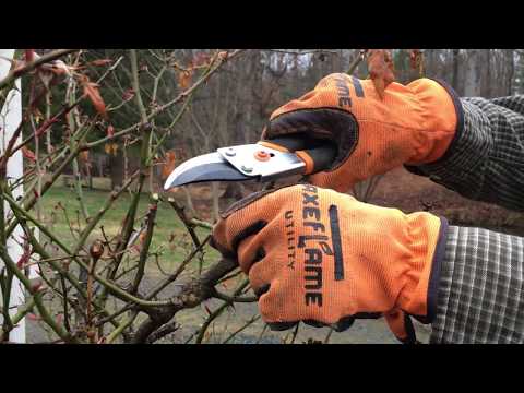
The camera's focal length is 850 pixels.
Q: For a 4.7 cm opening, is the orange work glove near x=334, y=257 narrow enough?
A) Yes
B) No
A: B
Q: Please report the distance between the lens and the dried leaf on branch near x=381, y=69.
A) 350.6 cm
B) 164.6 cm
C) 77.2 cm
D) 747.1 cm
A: C
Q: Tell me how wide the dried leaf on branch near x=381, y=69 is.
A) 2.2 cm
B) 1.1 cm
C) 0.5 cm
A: A
